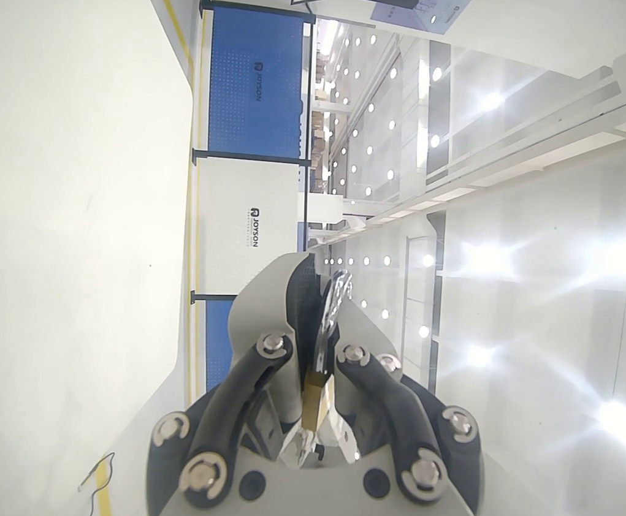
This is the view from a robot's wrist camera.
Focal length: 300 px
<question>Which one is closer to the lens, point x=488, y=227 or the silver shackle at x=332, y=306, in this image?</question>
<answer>The silver shackle at x=332, y=306 is nearer.</answer>
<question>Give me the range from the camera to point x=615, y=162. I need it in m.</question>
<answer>About 3.623 metres from the camera.</answer>
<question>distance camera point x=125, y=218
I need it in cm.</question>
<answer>Roughly 38.4 centimetres from the viewpoint.</answer>
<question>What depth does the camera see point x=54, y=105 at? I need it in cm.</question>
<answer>Roughly 24.4 centimetres from the viewpoint.</answer>
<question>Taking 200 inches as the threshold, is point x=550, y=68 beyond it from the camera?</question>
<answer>No</answer>
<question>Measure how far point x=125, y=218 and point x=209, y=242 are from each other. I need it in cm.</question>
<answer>276.2 centimetres</answer>
